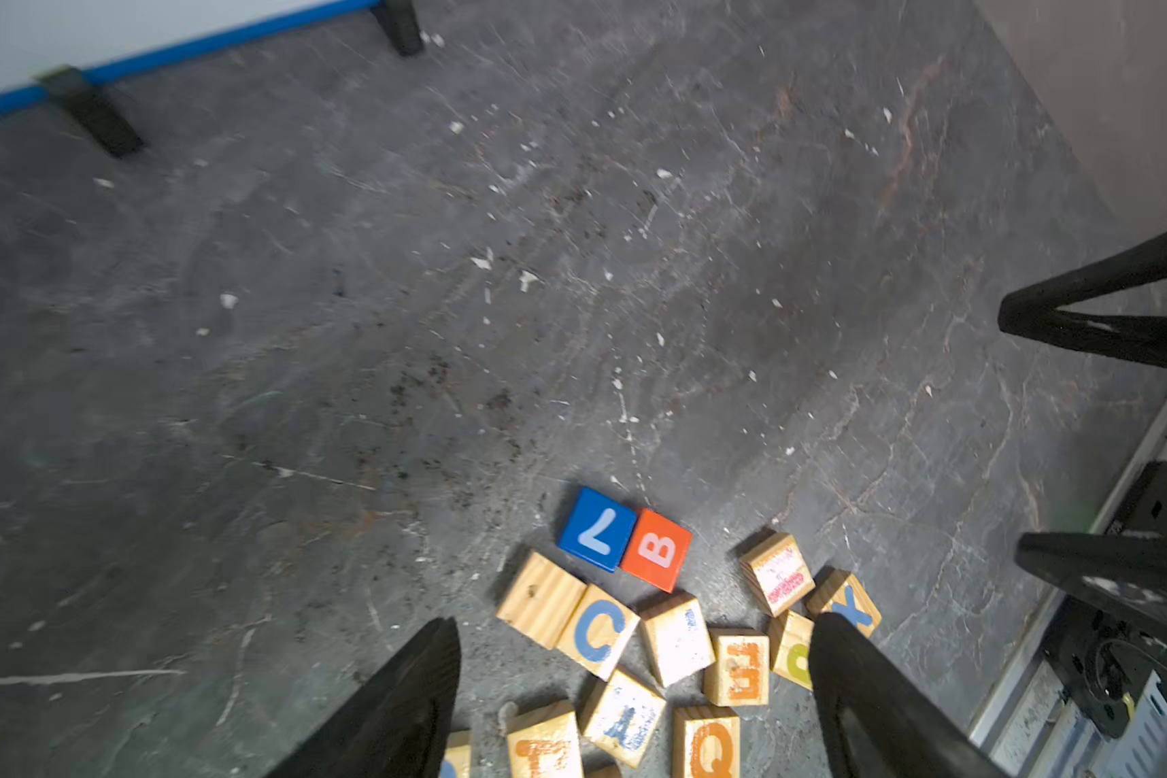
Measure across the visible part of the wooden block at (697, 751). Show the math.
Actual size ≈ 3.3 cm
Opposite edges: (673, 751), (740, 753)
Apparent size = √((740 − 673)² + (753 − 751)²) = 67 px
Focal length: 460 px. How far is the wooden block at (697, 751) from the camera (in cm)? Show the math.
Distance from the camera = focal length × actual size ÷ apparent size = 460 × 3.3 ÷ 67 = 22.7 cm
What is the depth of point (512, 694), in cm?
20.8
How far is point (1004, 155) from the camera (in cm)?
39.3
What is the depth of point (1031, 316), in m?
0.173
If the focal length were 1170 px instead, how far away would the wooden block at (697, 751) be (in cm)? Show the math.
Distance from the camera = focal length × actual size ÷ apparent size = 1170 × 3.3 ÷ 67 = 57.6 cm
